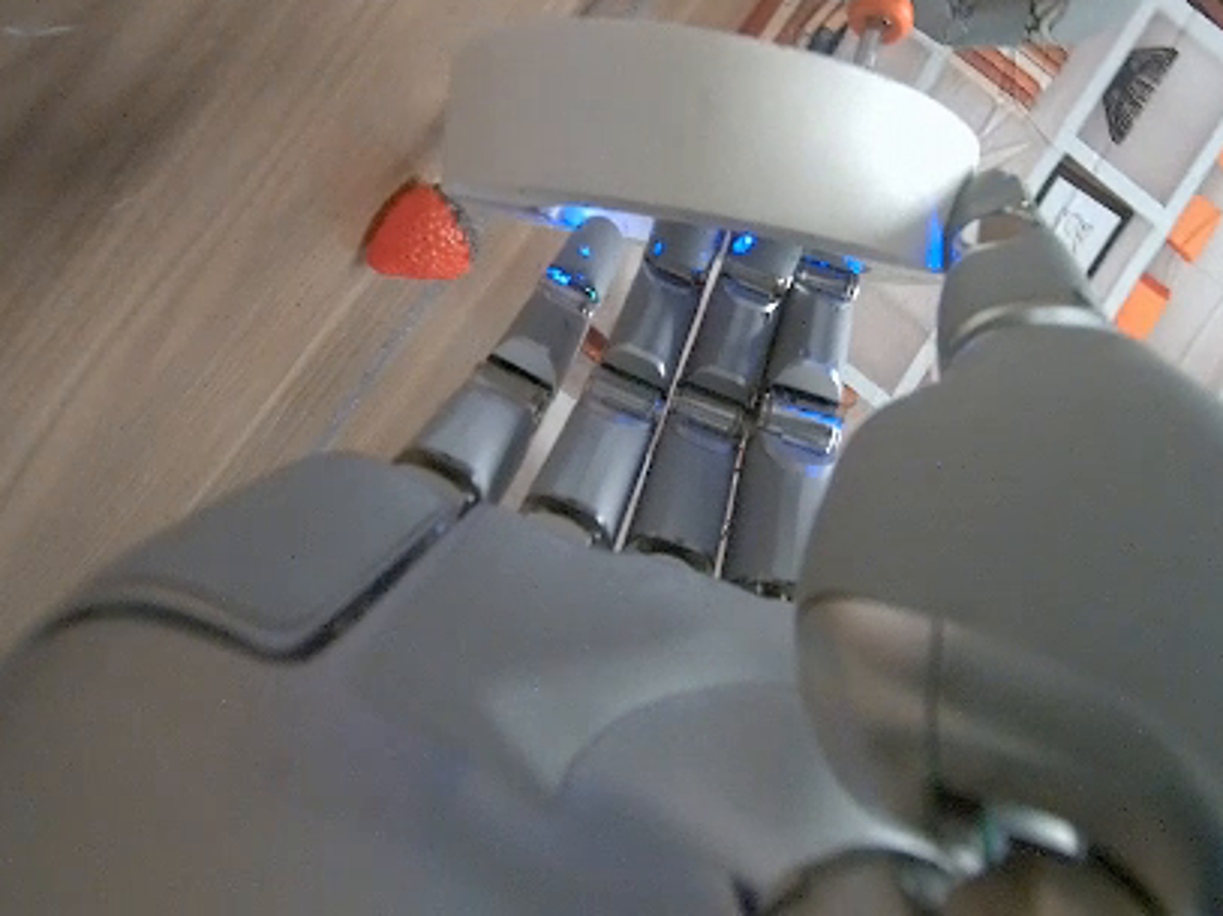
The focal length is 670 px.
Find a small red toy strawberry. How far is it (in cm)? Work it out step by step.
Pixel: (422, 229)
Edge pixels: (368, 229), (470, 229)
Apparent size = 470 − 368 = 102 px
Physical size ≈ 4.6 cm
Distance from the camera = focal length × physical size ÷ apparent size = 670 × 4.6 ÷ 102 = 30.2 cm
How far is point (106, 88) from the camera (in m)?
0.164
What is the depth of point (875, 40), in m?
0.341
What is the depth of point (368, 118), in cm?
25.9
